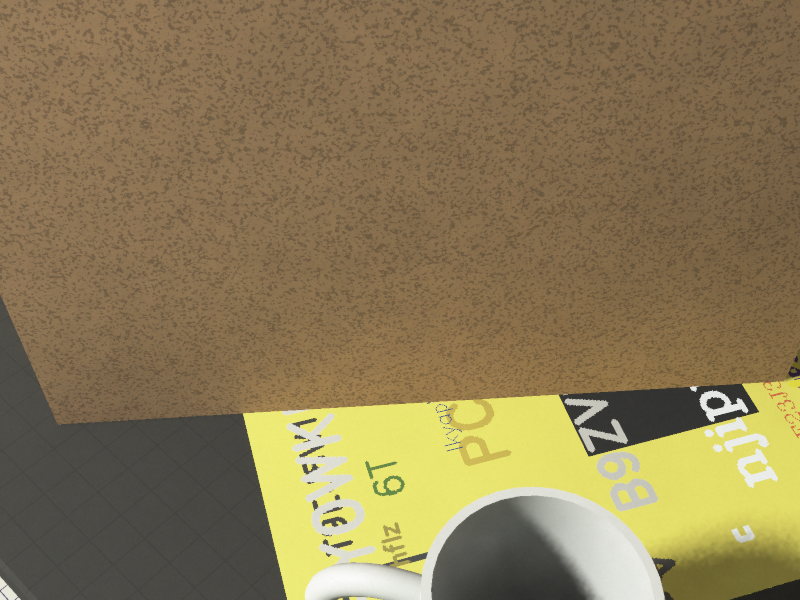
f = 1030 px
Is pixel (355, 573) at a shallower depth than pixel (595, 493)?
=> yep
Pixel (556, 302): more than 90 centimetres from the lens or not?
=> nope
Say the depth of pixel (107, 594). Report lengths in centimetres.
=> 36.8 centimetres
I want to know how far pixel (421, 559) is from the camera. Report lengths in centimetres.
=> 37.7 centimetres
What's the camera's distance to pixel (400, 559)? Report lengths in centimetres.
=> 37.7 centimetres
How far does pixel (619, 259) lie from the point of view of this shot? Report lengths in centimetres.
=> 36.5 centimetres
Measure how far pixel (619, 259) and pixel (556, 302) are from each other. Report lengths in centimetres.
=> 3.0 centimetres
Roughly how far is pixel (421, 559) from pixel (355, 573) in the actual scene? Report lengths in centimetres.
=> 8.0 centimetres
